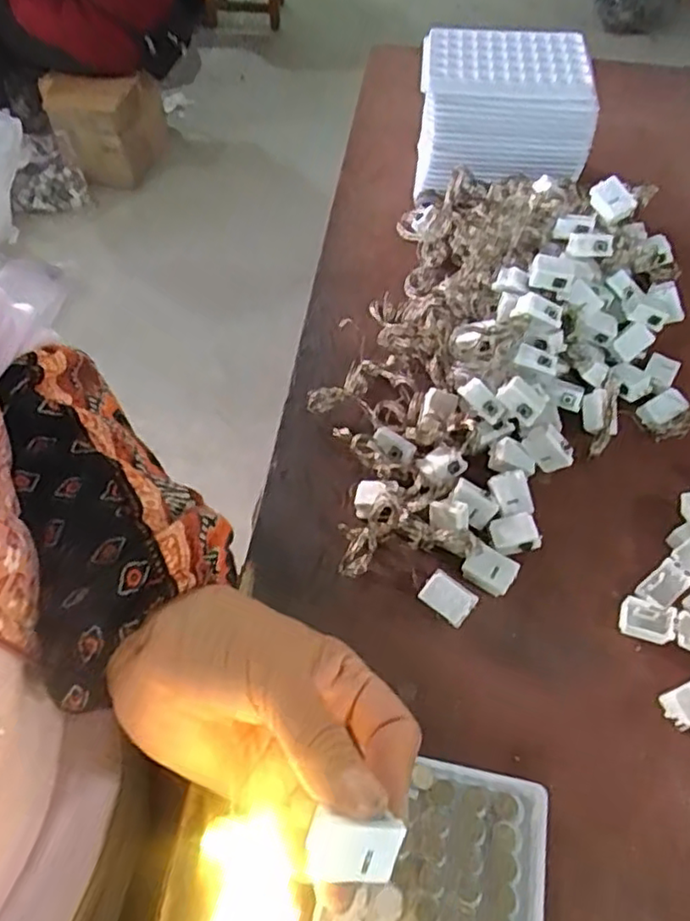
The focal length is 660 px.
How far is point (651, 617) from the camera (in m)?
0.35
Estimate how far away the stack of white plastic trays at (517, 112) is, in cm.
54.8
